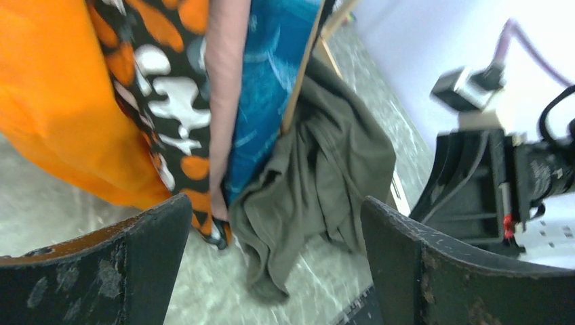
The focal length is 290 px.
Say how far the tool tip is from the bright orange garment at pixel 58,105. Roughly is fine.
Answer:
approx. 6in
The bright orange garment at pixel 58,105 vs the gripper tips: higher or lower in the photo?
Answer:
higher
